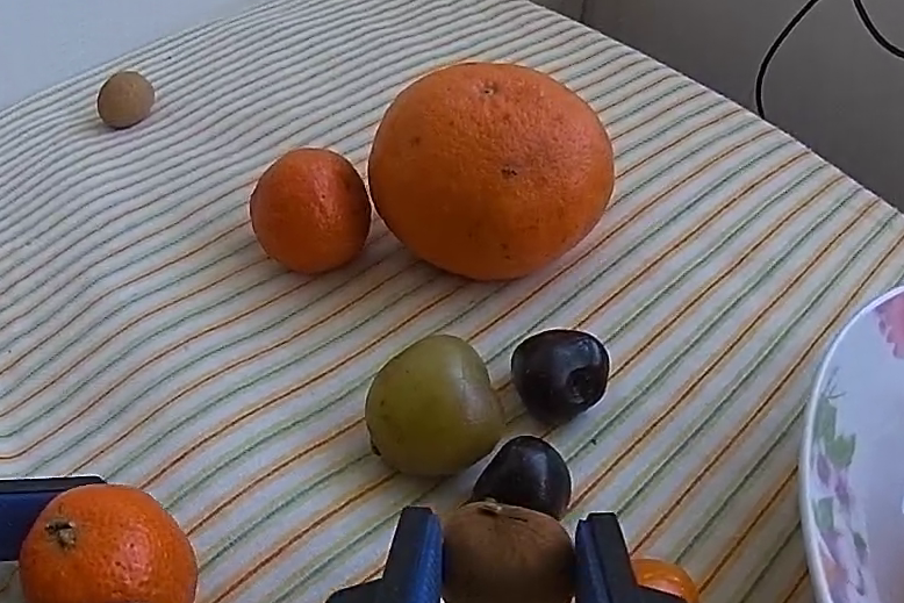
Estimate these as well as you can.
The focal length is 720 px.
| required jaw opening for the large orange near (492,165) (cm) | 6.9 |
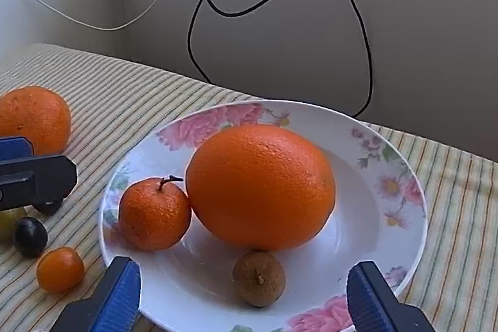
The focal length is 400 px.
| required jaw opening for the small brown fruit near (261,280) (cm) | 2.6 |
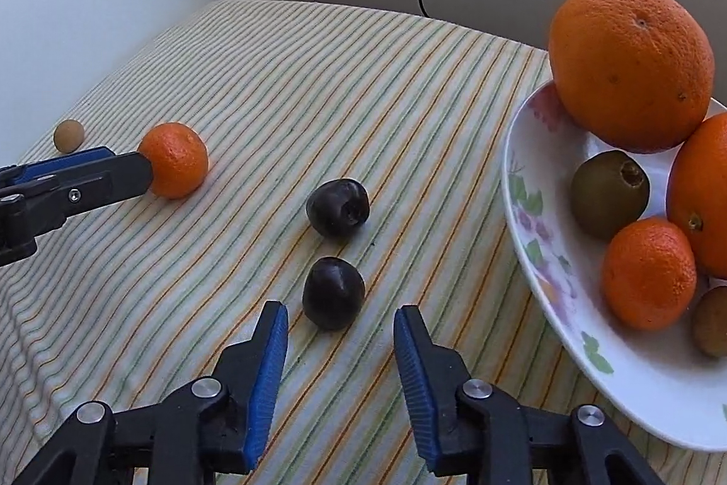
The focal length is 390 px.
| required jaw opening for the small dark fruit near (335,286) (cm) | 1.9 |
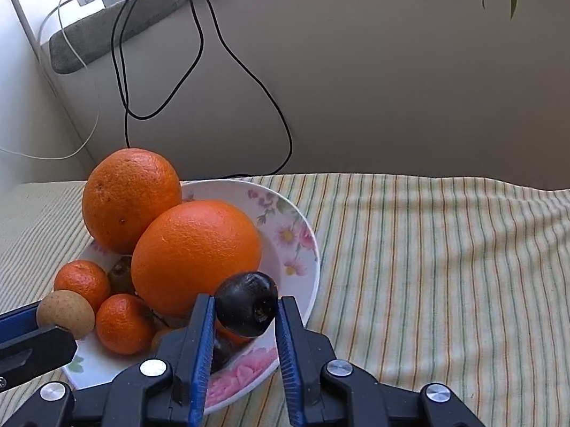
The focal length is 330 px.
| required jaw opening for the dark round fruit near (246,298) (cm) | 2.2 |
